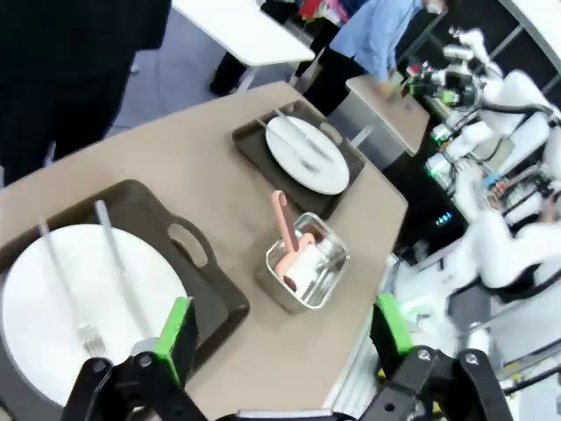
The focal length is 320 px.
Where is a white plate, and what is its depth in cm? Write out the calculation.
Pixel: (330, 180)
Endpoints: (272, 119), (343, 191)
Size in pixels = √((343 - 272)² + (191 - 119)²) = 101 px
True size ≈ 25.7 cm
Distance from the camera = focal length × true size / size in pixels = 320 × 25.7 / 101 = 81.4 cm
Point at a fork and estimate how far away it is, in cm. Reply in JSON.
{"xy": [88, 335], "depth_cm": 33.8}
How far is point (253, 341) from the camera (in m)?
0.466
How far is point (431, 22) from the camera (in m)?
3.281
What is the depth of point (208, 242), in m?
0.505
